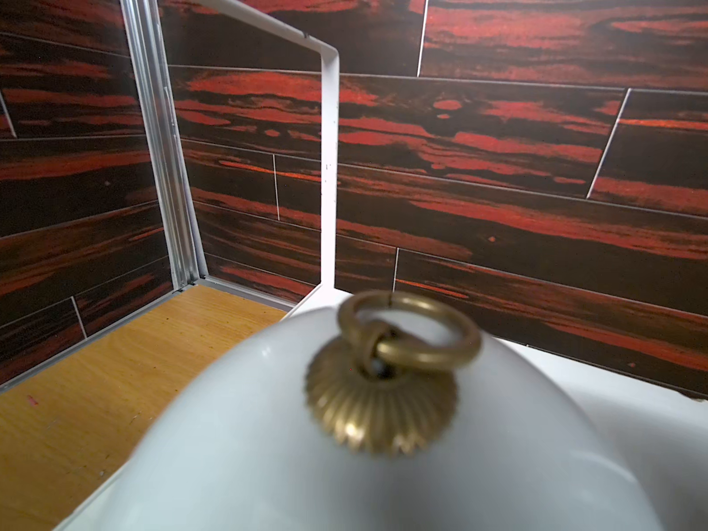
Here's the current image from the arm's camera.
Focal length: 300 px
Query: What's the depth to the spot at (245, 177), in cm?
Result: around 52.3cm
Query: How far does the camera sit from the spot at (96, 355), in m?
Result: around 0.440m
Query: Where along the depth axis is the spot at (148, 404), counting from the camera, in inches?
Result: around 15.0in
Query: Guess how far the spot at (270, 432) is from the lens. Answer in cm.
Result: around 7.8cm
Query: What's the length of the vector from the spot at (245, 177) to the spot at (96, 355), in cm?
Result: around 33.2cm
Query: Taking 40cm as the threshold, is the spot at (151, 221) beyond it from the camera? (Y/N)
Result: Y
